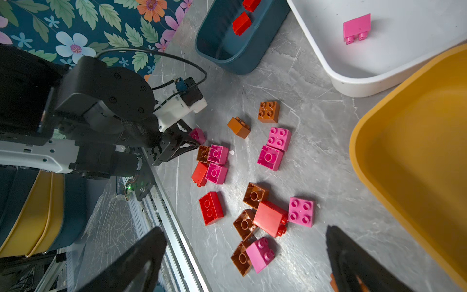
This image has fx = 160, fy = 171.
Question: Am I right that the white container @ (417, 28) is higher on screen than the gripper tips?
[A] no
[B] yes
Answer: B

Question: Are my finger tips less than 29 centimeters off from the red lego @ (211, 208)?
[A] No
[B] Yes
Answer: B

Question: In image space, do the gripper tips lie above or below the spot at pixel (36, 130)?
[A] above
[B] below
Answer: B

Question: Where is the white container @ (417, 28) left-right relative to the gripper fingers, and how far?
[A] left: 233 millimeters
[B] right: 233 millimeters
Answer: B

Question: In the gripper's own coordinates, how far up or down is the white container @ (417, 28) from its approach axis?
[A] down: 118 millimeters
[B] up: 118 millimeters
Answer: B

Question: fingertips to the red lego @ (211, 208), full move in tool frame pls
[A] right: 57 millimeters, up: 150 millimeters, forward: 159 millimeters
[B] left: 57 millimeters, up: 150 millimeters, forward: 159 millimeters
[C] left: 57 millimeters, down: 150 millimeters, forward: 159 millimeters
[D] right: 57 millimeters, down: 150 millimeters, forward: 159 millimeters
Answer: C

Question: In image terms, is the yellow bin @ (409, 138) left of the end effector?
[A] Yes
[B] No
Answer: B

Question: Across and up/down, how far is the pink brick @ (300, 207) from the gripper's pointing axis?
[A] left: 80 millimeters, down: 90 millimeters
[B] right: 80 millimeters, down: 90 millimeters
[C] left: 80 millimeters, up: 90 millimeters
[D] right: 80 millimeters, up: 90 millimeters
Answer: B

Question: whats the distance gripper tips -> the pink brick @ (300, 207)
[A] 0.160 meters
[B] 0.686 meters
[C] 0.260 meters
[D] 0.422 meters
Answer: A

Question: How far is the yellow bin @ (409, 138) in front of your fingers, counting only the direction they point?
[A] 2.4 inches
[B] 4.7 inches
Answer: B

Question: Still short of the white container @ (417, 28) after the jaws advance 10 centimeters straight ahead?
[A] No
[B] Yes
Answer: B

